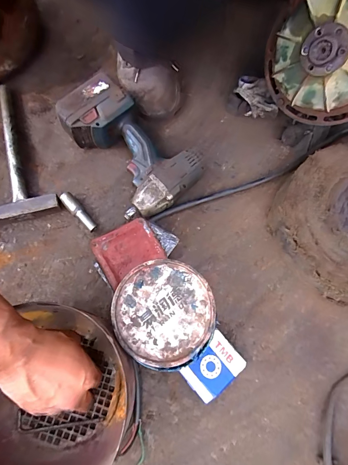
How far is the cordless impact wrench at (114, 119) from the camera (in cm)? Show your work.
Edges: (84, 82), (173, 204)
Actual size across the line of sight ≈ 25.7 cm
Apparent size = sqrt((173 - 84)^2 + (204 - 82)^2) = 151 px
Focal length ≈ 280 px
Distance from the camera = focal length * actual size / apparent size = 280 * 25.7 / 151 = 47.7 cm
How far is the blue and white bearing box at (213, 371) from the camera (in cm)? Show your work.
Edges: (232, 346), (191, 388)
Actual size across the line of sight ≈ 8.6 cm
Apparent size = sqrt((232 - 191)^2 + (388 - 346)^2) = 59 px
Distance from the camera = focal length * actual size / apparent size = 280 * 8.6 / 59 = 40.8 cm
